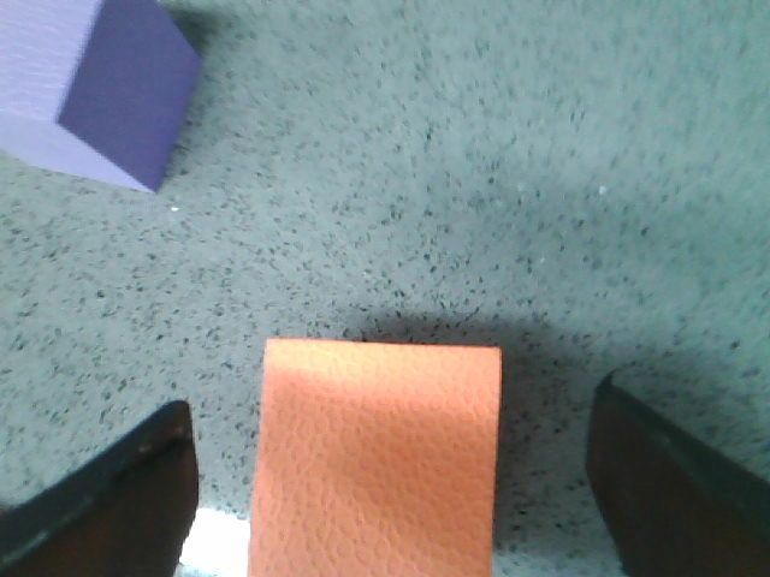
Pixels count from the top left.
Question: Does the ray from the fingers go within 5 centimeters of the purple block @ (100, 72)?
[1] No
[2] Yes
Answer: 1

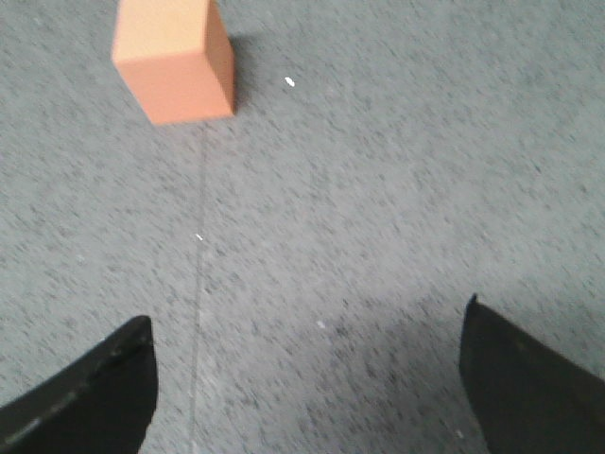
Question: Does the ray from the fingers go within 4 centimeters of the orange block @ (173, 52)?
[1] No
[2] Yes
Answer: 1

